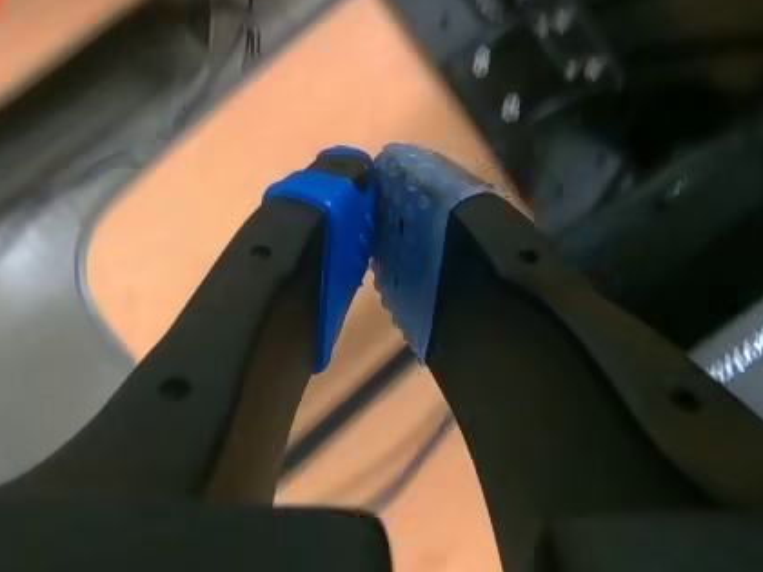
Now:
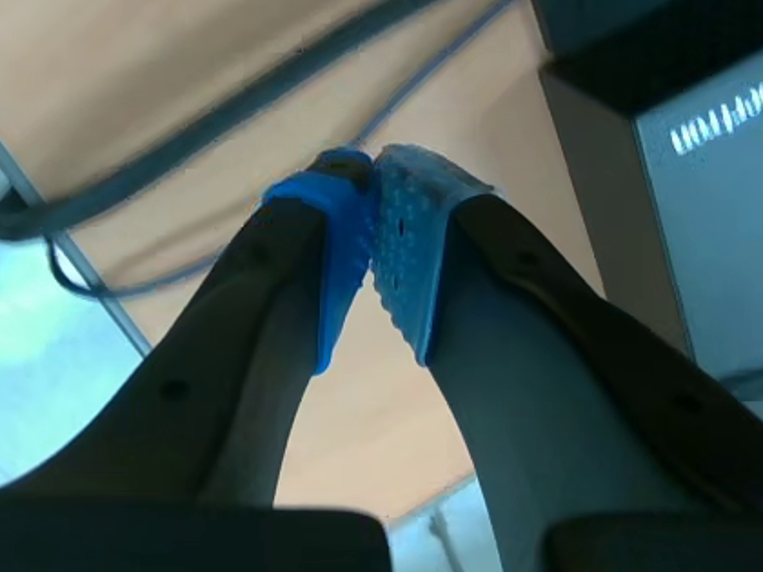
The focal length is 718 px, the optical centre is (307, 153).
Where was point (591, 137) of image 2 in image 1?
hidden
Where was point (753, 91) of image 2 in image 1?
[757, 334]
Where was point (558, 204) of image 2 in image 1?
hidden
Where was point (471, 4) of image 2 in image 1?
hidden
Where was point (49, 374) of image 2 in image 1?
out of view
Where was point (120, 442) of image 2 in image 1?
on the gripper
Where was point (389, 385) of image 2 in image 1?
out of view
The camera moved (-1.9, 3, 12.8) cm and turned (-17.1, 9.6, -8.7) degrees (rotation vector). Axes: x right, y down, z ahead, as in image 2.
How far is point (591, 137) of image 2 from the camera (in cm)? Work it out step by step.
In image 1: hidden, so can't triangulate
Depth ≈ 31.6 cm
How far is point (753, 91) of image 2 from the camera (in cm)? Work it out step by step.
In image 1: (757, 334)
Lens distortion: small
Without the rotation = (757, 334) rotated by (17.1, -9.6, 8.7) degrees = (578, 160)
Parallax in x = 578 − 753 = -175 px
Pixels from centre = 578 − 307 = 271 px
Depth = (focal length × move right − pixels from centre × move ahead) / parallax = (718 × (-1.9) − 271 × 12.8) / (-175) = (-1364.2 − 3468.8) / (-175) = -4833 / (-175) = 27.6 cm
